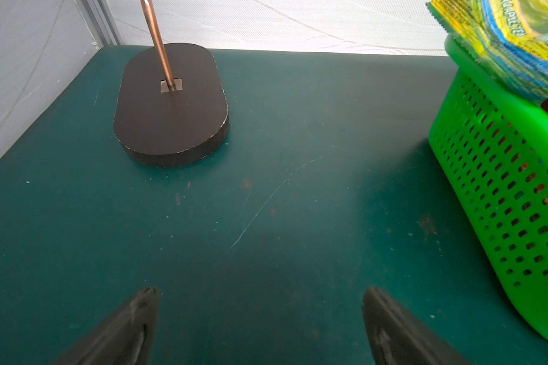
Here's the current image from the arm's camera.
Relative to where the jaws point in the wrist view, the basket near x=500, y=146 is 4.1 centimetres up.
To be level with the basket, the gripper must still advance 7.8 centimetres.
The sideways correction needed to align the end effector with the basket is 16.5 centimetres right.
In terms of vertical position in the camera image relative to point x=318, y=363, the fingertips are further up.
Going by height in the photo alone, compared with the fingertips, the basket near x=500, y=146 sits higher.
